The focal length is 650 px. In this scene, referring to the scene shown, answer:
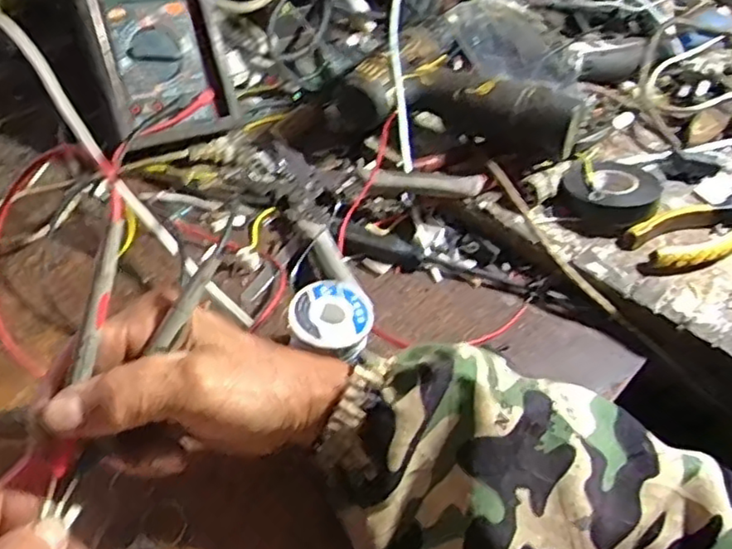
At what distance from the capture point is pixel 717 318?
46.7 cm

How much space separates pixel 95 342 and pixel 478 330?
0.925ft

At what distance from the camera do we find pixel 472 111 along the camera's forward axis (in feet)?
1.720

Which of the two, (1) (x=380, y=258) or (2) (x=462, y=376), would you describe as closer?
(2) (x=462, y=376)

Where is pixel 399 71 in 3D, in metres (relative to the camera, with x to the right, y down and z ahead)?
(0.028, -0.170, 0.542)

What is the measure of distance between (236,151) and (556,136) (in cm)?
26.6

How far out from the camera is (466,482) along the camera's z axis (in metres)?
0.315

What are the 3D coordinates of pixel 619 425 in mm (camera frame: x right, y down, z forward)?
(138, 82, 355)

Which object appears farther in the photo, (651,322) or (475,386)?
(651,322)

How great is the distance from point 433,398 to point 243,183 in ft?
1.002

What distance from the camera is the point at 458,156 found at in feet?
1.837

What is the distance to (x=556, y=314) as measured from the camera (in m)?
0.499

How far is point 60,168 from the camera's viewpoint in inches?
20.87

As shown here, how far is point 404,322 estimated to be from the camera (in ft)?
1.564

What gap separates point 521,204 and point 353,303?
0.583ft

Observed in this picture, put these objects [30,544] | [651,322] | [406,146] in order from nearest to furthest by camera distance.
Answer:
[30,544], [651,322], [406,146]

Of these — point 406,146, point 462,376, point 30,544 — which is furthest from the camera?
point 406,146

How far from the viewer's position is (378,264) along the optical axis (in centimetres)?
50.2

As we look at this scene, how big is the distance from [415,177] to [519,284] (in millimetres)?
117

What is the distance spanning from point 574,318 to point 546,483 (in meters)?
0.201

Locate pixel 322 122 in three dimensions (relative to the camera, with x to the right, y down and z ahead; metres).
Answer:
(-0.043, -0.147, 0.624)

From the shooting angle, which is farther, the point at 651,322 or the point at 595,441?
the point at 651,322

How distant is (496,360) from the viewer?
1.213 ft
